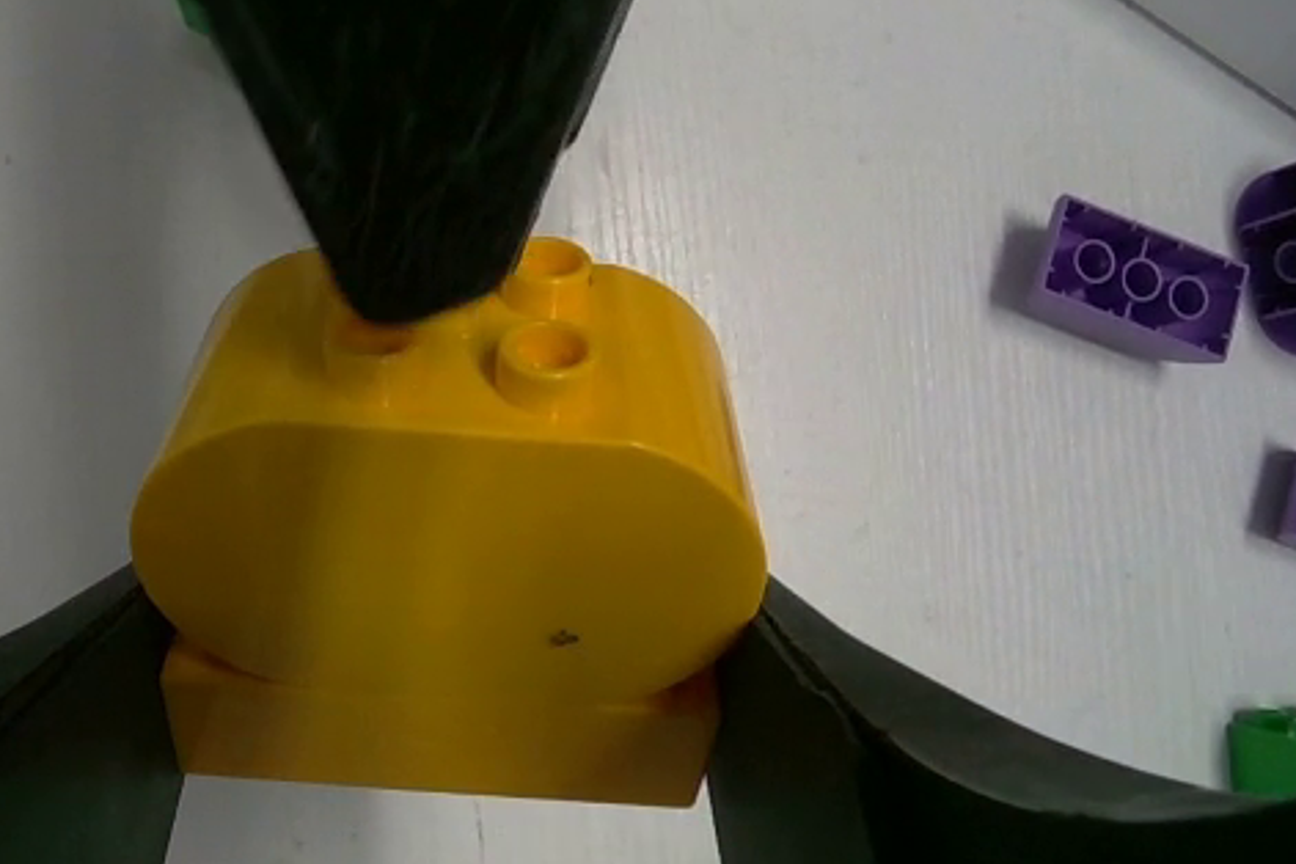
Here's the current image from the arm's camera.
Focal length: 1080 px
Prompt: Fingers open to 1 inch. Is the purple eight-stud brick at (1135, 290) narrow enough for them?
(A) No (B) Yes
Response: (A)

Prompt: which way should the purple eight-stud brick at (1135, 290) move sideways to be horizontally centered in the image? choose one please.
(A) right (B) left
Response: (B)

